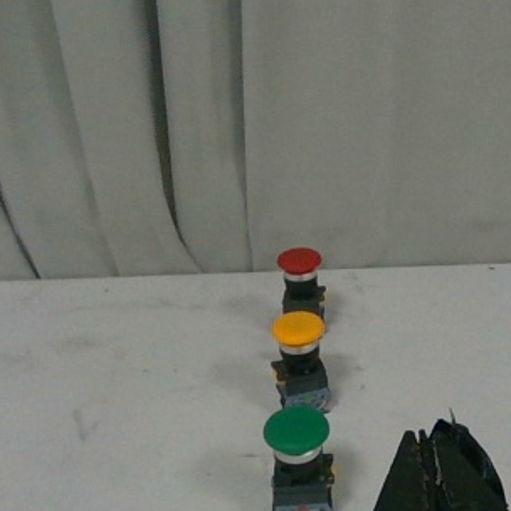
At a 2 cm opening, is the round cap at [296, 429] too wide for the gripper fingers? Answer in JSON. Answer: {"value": true}
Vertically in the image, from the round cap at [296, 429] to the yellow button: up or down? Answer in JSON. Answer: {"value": "up"}
